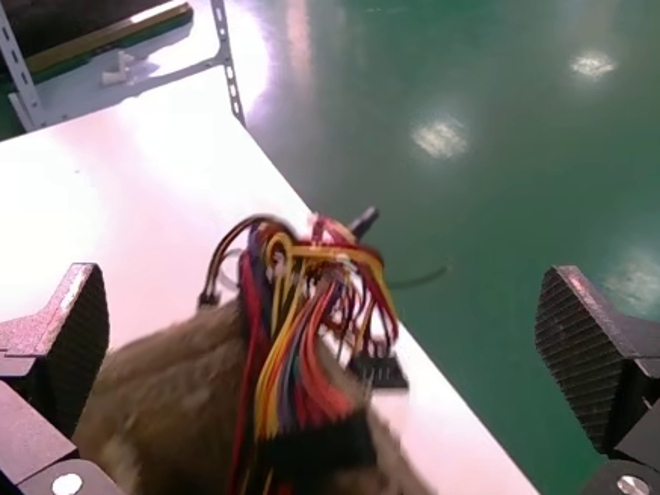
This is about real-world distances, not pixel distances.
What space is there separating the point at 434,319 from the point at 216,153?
2.636ft

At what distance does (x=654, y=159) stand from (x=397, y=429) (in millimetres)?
1612

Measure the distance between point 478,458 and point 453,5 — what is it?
2.424m

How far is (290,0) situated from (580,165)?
1483 mm

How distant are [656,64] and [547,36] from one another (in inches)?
14.82

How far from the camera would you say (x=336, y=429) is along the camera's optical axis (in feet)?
0.817

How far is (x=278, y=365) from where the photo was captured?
0.878 ft

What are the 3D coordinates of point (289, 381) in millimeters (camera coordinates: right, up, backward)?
(-17, -54, -264)

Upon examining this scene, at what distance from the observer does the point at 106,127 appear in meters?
0.907

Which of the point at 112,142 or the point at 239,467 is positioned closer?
the point at 239,467

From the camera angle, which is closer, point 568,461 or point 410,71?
point 568,461

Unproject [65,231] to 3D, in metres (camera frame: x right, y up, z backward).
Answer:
(-0.312, 0.019, -0.754)

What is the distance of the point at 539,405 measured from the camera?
4.369 feet

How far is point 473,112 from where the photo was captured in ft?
6.874

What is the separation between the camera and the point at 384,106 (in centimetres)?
214.2

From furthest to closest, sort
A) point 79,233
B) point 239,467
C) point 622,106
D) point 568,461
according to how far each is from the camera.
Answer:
point 622,106 > point 568,461 > point 79,233 > point 239,467

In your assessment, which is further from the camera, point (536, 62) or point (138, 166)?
point (536, 62)

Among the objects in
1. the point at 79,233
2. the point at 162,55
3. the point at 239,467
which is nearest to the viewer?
the point at 239,467

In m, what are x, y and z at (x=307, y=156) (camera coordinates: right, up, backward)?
(-0.072, 0.273, -1.972)

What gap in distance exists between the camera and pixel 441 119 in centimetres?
207.7

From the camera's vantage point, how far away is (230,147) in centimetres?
86.6

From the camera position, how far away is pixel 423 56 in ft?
7.765

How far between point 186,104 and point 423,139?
3.843 feet
